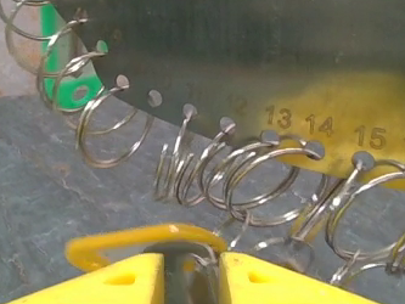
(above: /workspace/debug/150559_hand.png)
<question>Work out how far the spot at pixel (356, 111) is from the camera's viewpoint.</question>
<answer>About 91 millimeters.</answer>
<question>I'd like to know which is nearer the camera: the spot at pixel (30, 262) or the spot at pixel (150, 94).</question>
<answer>The spot at pixel (150, 94).</answer>
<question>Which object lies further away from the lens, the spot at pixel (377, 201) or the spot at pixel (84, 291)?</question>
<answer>The spot at pixel (377, 201).</answer>
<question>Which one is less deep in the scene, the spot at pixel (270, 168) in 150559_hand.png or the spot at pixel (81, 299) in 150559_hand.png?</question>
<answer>The spot at pixel (81, 299) in 150559_hand.png.</answer>
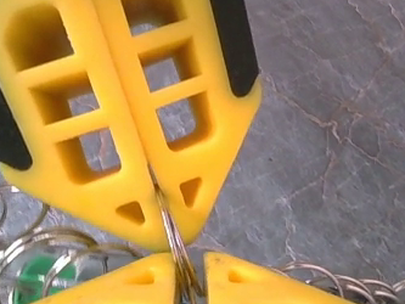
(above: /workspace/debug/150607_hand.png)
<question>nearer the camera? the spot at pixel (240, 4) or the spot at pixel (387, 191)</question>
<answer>The spot at pixel (240, 4).</answer>
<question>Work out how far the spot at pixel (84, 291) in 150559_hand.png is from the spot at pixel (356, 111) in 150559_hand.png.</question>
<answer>About 58 millimeters.</answer>
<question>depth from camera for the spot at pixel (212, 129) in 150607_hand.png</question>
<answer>About 96 millimeters.</answer>
